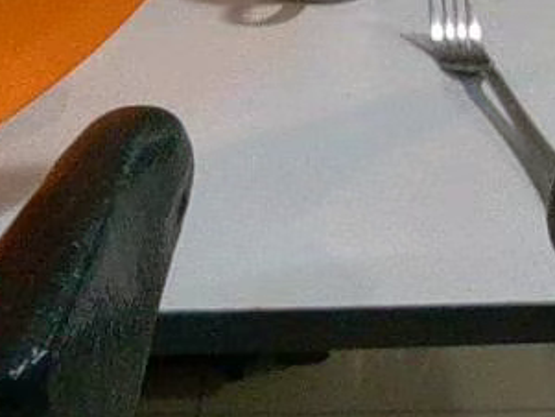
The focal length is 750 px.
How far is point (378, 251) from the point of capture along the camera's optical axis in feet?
0.758

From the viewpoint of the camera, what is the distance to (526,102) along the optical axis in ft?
1.030

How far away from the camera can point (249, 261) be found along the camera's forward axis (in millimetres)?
229

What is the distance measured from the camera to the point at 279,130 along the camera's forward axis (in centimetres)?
29.6

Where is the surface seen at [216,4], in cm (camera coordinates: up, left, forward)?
(11.4, 3.4, 41.3)

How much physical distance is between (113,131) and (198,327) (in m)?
0.132

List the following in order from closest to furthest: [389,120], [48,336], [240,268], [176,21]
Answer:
[48,336], [240,268], [389,120], [176,21]

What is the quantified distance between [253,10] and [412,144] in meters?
0.160

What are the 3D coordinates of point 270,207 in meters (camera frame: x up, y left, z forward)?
(0.001, 0.002, 0.252)

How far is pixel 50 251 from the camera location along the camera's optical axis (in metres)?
0.067

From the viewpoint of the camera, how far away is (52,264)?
0.066 meters

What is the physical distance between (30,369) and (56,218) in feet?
0.054

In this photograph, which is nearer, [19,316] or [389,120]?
[19,316]

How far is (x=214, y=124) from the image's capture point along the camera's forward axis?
300mm

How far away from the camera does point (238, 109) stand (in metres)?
0.311

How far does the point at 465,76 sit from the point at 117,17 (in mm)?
179

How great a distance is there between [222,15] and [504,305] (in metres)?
0.247

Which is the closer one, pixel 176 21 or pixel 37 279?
pixel 37 279

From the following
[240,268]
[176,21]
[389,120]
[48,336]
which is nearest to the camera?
[48,336]

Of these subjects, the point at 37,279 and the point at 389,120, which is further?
the point at 389,120

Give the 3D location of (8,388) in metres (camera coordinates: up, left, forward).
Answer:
(-0.013, 0.019, 0.058)

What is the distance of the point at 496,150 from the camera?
280mm
